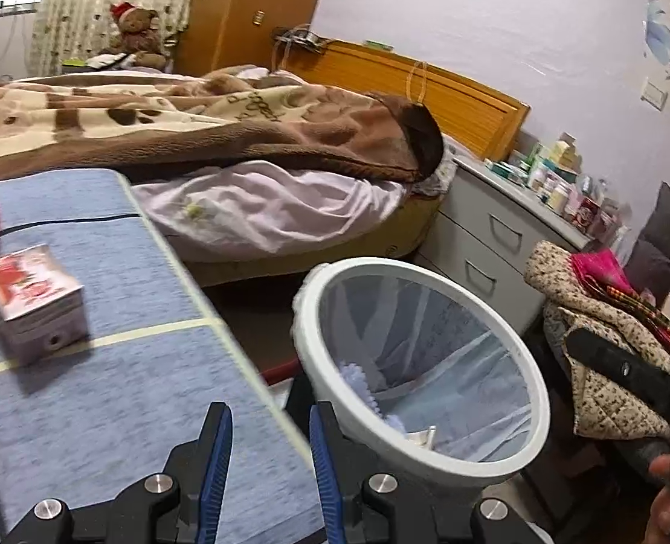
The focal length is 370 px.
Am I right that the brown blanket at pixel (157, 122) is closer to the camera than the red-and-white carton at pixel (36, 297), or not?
Nope

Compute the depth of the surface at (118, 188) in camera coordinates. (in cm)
34.7

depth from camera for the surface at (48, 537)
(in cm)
4.1

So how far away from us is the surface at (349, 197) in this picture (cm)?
75.7

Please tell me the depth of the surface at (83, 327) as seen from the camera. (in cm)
18.0

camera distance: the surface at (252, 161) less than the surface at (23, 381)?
Nope

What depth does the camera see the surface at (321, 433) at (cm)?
9.9

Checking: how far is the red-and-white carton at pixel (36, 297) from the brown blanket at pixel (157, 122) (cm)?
76.9

